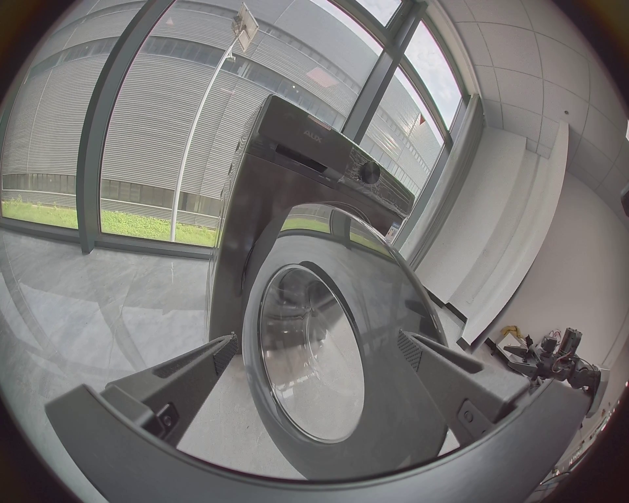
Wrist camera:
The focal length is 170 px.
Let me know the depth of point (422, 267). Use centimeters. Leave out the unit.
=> 234.1
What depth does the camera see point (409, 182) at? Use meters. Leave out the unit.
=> 1.634
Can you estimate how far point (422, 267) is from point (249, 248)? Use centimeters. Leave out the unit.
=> 268.5
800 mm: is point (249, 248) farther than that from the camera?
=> No
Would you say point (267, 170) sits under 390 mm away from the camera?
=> Yes
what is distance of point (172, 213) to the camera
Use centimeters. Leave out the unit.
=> 82.7
